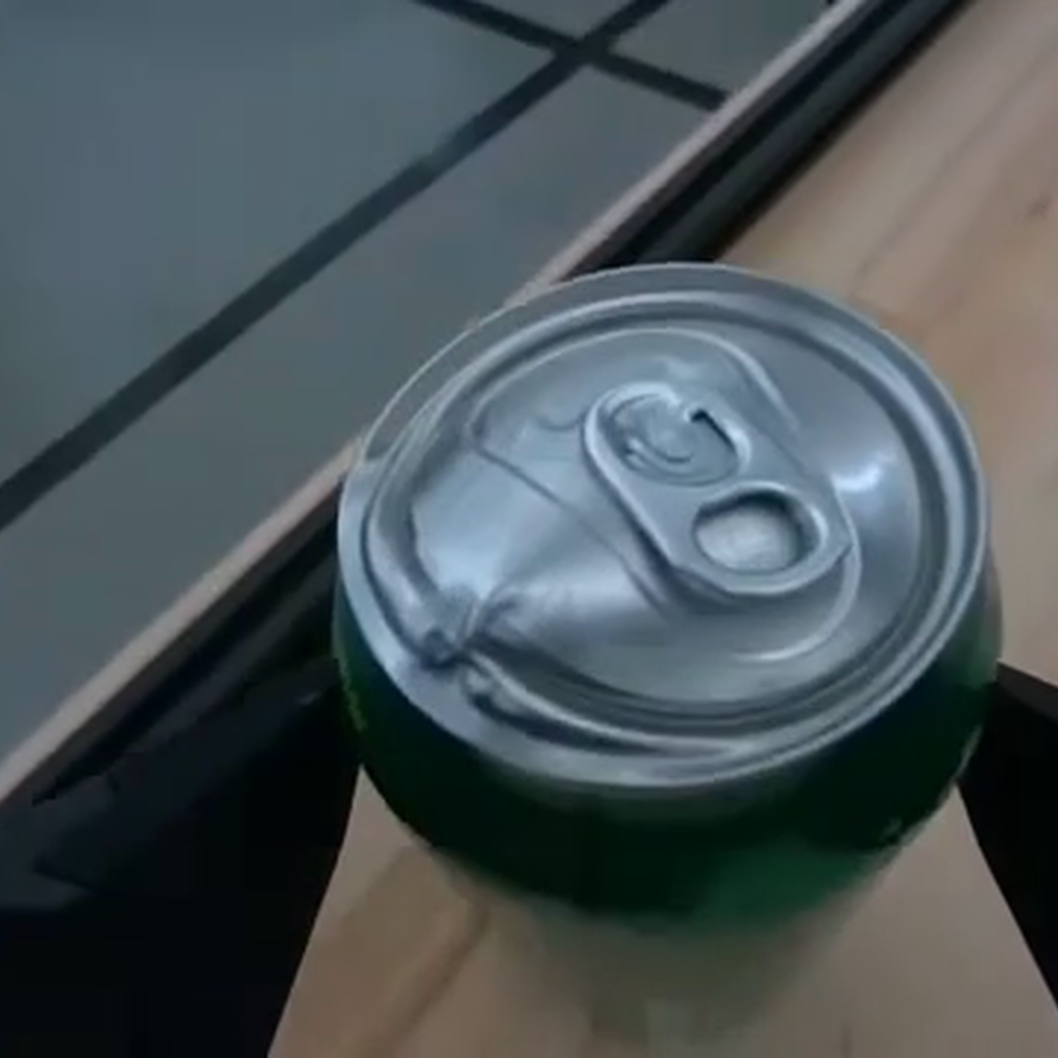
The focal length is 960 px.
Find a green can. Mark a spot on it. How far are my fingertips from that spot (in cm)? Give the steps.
Where the fingertips would meet: at (668, 704), depth ≈ 11.0 cm
Green can: at (659, 574), depth ≈ 7.4 cm
Forward = object depth − fingertip depth = 7.4 − 11.0 = -3.6 cm
Right of the fingertips ≈ -0.4 cm
Down from the fingertips ≈ -1.6 cm
Distance = √(forward² + right² + down²) = √((-3.6)² + (-0.4)² + (-1.6)²) = 4.0 cm
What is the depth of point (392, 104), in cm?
177.3
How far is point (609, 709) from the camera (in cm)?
7.0
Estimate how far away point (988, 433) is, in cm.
22.9
